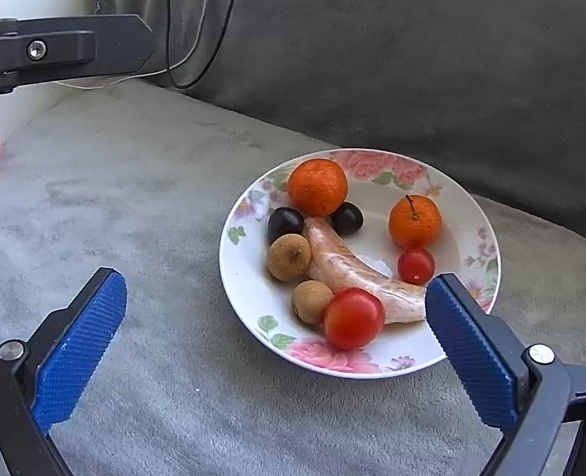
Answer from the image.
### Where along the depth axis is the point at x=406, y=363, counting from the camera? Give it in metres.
0.176 m from the camera.

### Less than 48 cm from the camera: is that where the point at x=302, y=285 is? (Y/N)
Y.

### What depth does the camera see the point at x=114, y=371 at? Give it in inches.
Maybe 7.8 in.

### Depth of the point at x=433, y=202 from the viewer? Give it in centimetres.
24.0 cm from the camera.

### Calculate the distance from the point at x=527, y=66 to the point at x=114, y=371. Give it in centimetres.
That's roughly 35.1 cm.

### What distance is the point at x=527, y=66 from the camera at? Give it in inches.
8.3 in.

